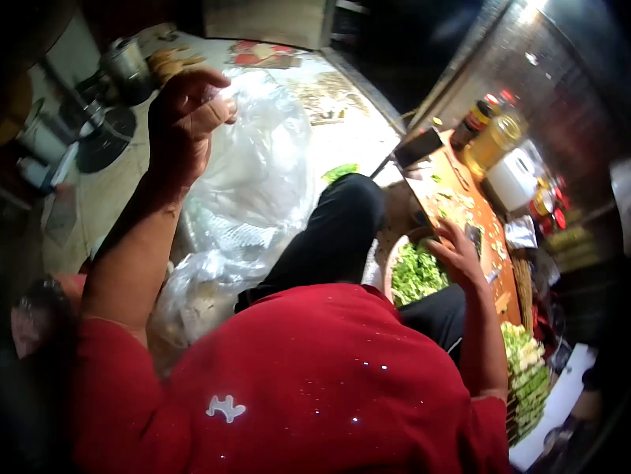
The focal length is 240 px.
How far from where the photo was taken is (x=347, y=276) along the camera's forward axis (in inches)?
19.14

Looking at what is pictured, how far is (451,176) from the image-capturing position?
73.0cm

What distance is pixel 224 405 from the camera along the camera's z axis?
0.152 m

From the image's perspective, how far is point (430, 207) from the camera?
70.3 cm

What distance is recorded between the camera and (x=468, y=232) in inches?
27.03

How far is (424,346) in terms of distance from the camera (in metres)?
0.239

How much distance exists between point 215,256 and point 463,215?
787mm

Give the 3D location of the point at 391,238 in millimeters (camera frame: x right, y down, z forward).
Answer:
(305, 7, 938)

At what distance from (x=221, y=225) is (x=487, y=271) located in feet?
2.828

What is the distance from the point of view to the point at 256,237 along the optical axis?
2.272 feet

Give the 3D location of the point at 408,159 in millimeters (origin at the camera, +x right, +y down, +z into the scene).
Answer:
(295, -240, 698)

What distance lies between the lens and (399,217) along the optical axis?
0.945 meters

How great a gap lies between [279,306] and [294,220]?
0.146 metres

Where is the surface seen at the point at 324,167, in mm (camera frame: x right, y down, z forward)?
(36, -269, 926)

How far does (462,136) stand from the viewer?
2.362 ft
